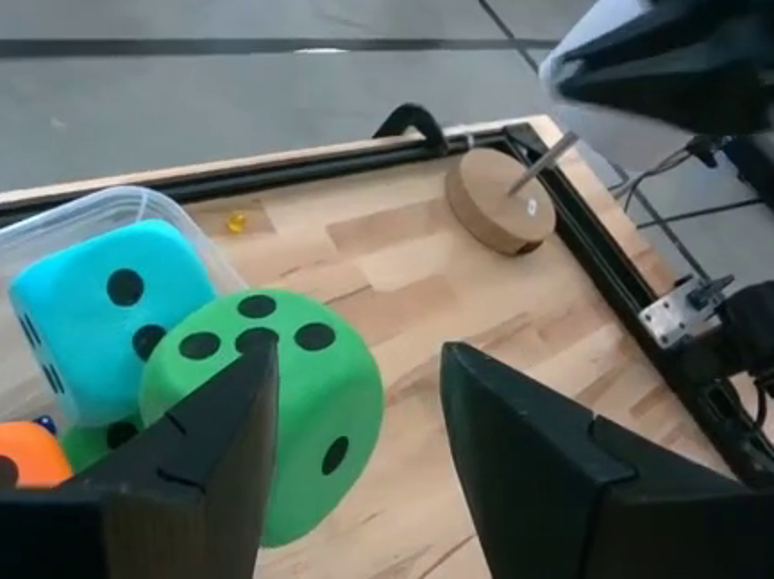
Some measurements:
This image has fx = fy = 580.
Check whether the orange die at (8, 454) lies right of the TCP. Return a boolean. False
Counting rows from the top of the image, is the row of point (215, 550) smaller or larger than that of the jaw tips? Larger.
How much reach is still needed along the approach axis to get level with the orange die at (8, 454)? Approx. 8.3 cm.
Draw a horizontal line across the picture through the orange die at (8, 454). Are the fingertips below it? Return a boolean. False.
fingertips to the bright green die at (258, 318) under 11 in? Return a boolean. True
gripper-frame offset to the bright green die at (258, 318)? 3.4 cm left, then 5.2 cm down, then 12.8 cm forward.
